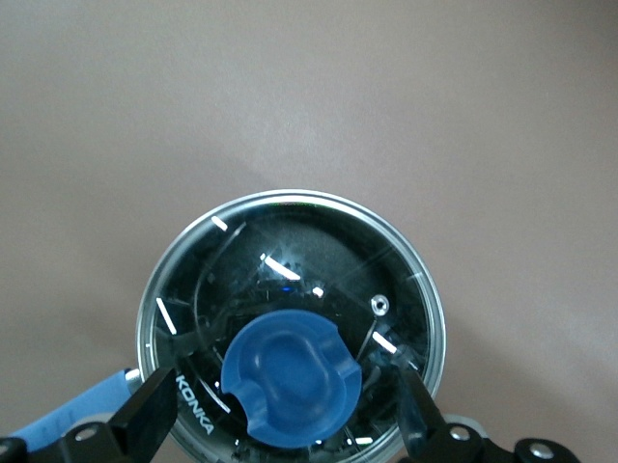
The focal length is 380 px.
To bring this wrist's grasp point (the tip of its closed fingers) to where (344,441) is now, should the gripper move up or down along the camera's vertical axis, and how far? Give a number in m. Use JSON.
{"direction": "down", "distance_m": 0.061}

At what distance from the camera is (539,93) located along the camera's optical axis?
295 millimetres

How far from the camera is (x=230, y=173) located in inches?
11.30

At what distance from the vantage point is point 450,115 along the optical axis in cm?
29.3

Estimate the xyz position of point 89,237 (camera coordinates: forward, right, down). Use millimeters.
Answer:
(284, -170, 2)

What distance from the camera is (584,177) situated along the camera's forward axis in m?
0.30

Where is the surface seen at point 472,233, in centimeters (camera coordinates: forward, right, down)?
(29.8, 12.8, -0.1)

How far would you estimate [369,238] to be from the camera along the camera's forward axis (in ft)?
0.73

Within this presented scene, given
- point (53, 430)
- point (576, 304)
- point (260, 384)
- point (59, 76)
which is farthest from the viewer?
point (576, 304)

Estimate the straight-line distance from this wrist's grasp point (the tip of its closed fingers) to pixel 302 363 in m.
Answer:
0.009

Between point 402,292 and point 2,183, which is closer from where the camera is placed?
point 402,292

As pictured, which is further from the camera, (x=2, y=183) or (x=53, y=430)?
(x=2, y=183)

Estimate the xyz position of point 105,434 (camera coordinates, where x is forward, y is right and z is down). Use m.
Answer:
(0.103, -0.057, 0.055)

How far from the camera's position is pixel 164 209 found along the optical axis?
0.29 meters

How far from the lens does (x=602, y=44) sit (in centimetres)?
29.5

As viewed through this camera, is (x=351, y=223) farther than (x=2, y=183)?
No

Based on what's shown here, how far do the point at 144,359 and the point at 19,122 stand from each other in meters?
0.21

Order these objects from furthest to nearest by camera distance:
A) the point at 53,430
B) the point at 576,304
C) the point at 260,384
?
the point at 576,304
the point at 53,430
the point at 260,384

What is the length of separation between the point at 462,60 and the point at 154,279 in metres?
0.27

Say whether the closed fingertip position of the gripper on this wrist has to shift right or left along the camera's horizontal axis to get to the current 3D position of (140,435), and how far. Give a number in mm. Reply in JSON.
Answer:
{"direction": "left", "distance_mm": 44}

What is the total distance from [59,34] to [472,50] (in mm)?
313

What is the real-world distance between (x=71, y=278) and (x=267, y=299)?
16.1 cm

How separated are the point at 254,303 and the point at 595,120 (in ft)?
0.99

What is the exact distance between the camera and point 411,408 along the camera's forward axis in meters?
0.12

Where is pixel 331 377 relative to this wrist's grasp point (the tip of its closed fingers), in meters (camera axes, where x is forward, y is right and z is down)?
(0.001, 0.019, 0.001)

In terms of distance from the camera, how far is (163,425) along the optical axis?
0.14 meters

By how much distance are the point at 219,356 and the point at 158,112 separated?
0.18 m
